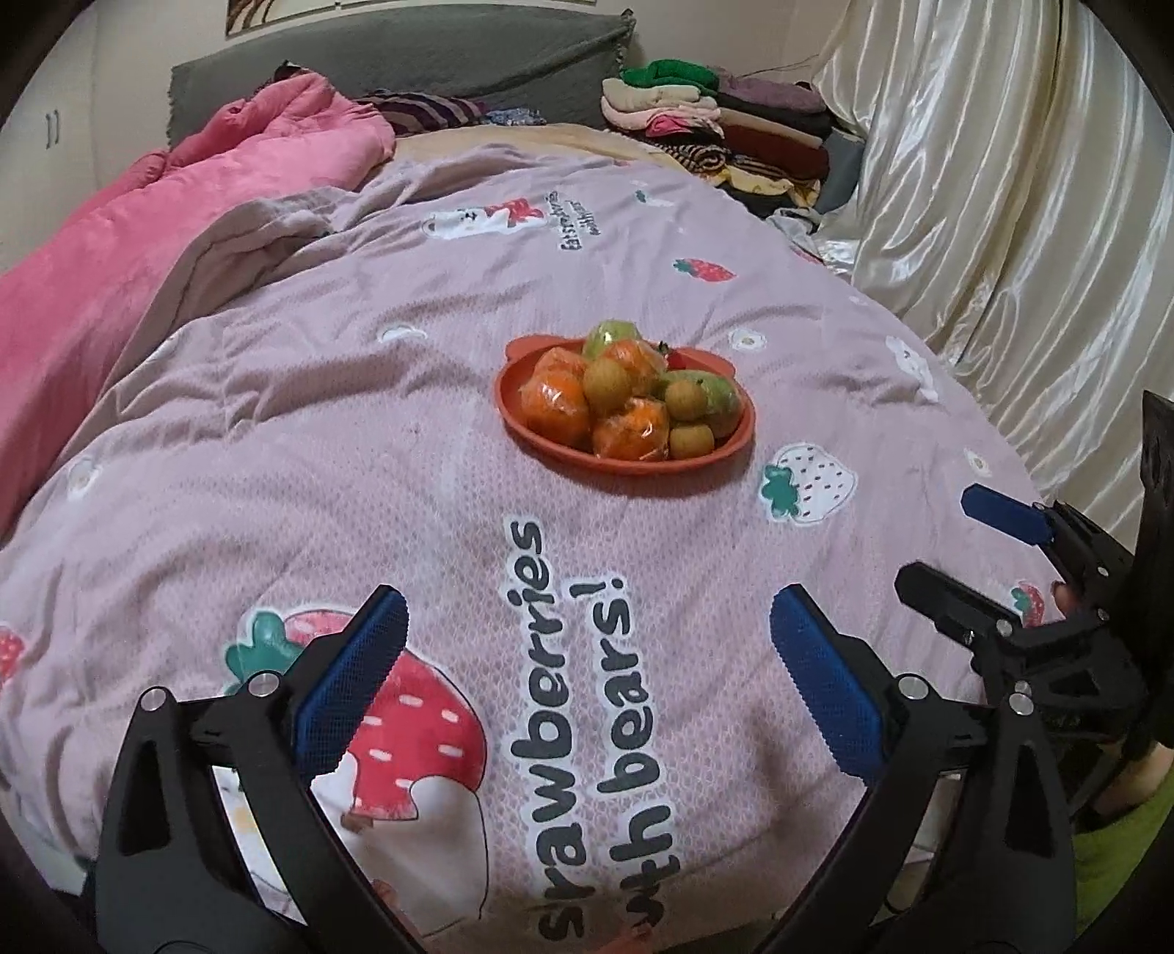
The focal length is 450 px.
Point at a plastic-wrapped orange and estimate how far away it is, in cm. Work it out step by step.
Location: (633, 435)
Opposite edges: (593, 429), (669, 429)
Size in the image = 669 - 593 = 76 px
True size ≈ 4.0 cm
Depth = focal length × true size / size in the image = 450 × 4.0 / 76 = 23.7 cm
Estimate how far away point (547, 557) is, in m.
0.205
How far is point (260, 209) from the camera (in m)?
0.291
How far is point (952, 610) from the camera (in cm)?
11.1
